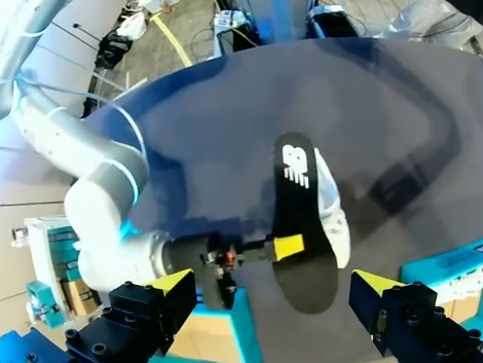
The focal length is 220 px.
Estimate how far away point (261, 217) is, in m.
0.52
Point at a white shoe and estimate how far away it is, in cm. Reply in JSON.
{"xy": [332, 216], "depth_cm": 36.7}
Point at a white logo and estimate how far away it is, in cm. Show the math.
Position in the image: (295, 160)
Edges: (293, 147), (297, 183)
Apparent size = √((297 - 293)² + (183 - 147)²) = 36 px
Actual size ≈ 4.8 cm
Distance from the camera = focal length · actual size / apparent size = 220 · 4.8 / 36 = 29.3 cm
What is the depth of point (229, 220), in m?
0.53
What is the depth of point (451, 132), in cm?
45.1
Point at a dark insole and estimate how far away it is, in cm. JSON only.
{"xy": [307, 276], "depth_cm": 27.9}
